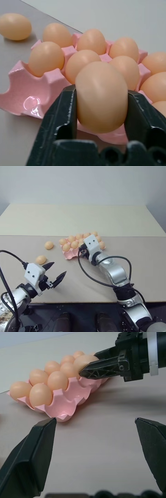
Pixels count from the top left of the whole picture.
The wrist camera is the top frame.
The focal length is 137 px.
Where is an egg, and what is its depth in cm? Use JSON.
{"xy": [101, 78], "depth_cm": 8.2}
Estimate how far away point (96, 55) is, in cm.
15.2
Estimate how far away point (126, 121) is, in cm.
8.4
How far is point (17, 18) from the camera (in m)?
0.207
